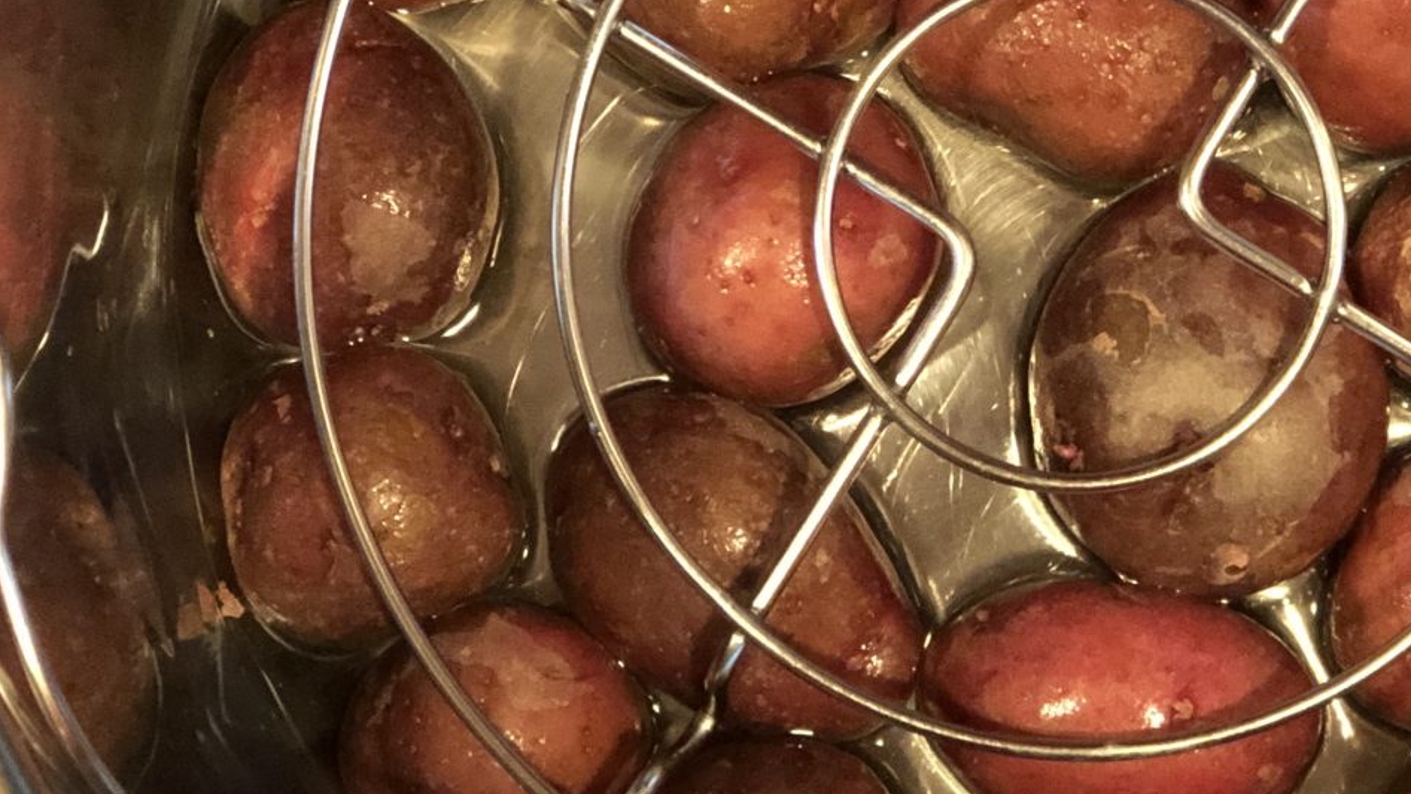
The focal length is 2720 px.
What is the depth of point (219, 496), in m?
0.332
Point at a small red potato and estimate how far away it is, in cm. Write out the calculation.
Location: (1186, 382)
Endpoints: (1134, 192), (1261, 587)
Size in the image = √((1261 − 1134)² + (587 − 192)²) = 415 px
Physical size ≈ 4.9 cm
Distance from the camera = focal length × physical size ÷ size in the image = 2720 × 4.9 ÷ 415 = 32.1 cm
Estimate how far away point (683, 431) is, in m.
0.329
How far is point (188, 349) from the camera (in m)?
0.336
